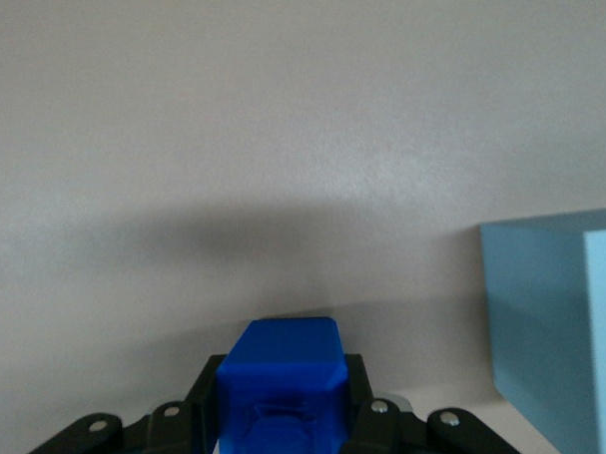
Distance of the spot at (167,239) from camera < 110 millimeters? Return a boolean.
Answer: false
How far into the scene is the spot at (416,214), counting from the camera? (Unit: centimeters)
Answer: That's 20.2 centimeters.
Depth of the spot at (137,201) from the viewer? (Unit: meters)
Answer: That's 0.207 meters.
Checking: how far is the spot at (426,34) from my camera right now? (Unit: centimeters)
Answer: Depth: 20.0 centimeters.
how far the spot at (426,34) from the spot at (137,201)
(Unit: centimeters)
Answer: roughly 17.6 centimeters
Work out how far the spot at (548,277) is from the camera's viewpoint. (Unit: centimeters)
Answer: I'd say 14.2 centimeters.
